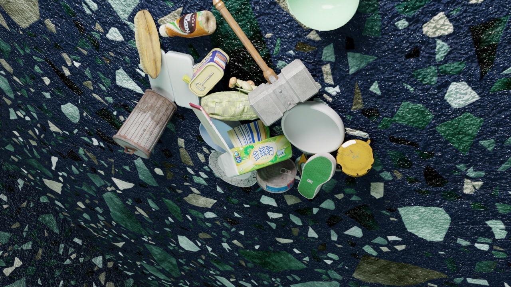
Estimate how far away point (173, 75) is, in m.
1.135
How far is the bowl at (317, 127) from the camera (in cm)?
101.4
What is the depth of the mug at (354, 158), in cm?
99.1
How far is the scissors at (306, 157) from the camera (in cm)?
114.3
